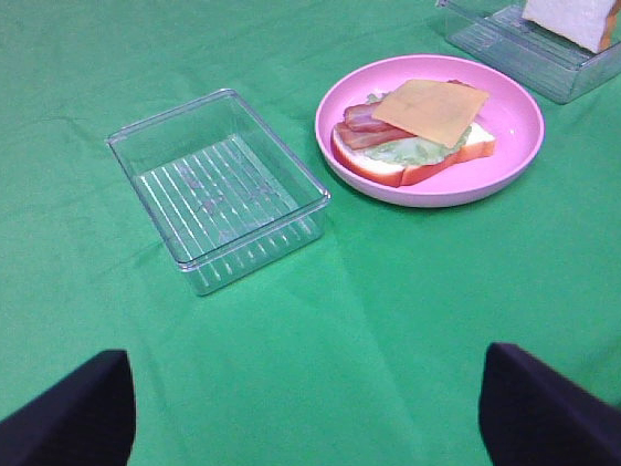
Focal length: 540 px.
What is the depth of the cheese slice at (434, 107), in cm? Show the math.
Real size ≈ 8.3 cm
Opposite edges: (393, 92), (472, 121)
Size in pixels = √((472 − 393)² + (121 − 92)²) = 84 px
Depth = focal length × real size ÷ size in pixels = 540 × 8.3 ÷ 84 = 53.4 cm
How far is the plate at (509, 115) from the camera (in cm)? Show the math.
Real size ≈ 20.8 cm
Opposite edges: (315, 130), (544, 130)
Size in pixels = 544 − 315 = 229 px
Depth = focal length × real size ÷ size in pixels = 540 × 20.8 ÷ 229 = 49.0 cm
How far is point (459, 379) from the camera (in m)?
0.377
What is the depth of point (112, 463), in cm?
10.7
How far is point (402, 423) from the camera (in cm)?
35.9
